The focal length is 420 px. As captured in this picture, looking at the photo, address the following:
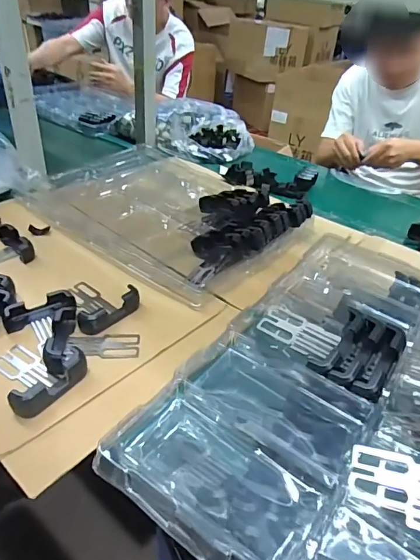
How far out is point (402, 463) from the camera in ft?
1.227

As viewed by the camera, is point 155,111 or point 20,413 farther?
point 155,111

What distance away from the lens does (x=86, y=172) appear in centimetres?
95.2

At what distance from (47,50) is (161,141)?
67.2cm

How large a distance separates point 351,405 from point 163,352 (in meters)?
0.254

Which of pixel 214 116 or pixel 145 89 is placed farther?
pixel 214 116

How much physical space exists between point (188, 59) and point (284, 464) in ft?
5.464

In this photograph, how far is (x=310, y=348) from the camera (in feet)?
1.660

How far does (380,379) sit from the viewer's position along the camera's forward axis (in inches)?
17.30

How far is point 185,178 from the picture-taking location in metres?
1.003

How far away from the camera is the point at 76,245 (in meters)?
0.783

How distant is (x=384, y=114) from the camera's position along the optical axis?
4.396 feet

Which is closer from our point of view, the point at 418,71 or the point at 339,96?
the point at 418,71

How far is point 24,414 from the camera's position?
1.527ft

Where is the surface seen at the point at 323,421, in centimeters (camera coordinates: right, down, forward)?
(12.7, 15.8, 46.8)

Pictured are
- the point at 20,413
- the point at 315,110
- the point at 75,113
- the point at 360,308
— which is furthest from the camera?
the point at 315,110

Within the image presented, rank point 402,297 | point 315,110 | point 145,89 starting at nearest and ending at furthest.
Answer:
1. point 402,297
2. point 145,89
3. point 315,110

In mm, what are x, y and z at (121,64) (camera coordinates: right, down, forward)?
(-352, -851, 1688)

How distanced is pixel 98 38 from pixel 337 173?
109.8cm

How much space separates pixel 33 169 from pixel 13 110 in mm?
117

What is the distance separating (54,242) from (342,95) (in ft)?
3.534

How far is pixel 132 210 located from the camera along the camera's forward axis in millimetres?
860

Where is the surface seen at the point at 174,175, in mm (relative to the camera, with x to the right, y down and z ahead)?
(-86, -251, 1021)
